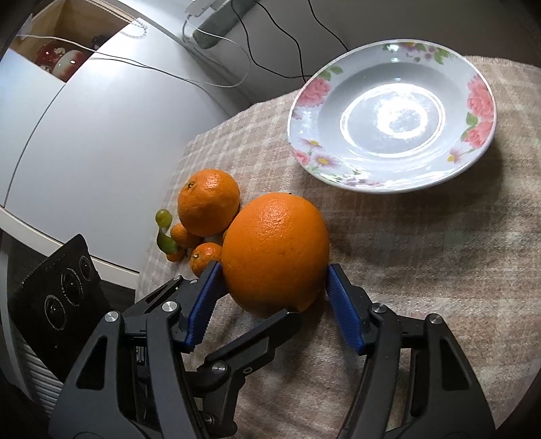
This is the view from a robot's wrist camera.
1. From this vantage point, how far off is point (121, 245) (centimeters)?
It's roughly 37.8 centimeters from the lens.
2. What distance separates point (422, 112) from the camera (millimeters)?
About 119 millimeters.
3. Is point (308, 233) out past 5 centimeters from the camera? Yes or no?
yes
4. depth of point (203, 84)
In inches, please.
Point (203, 84) sits about 20.4 inches away.
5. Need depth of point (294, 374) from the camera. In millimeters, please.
Estimated at 112 millimeters.
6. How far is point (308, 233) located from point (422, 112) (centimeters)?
Straight line: 13.7 centimeters.
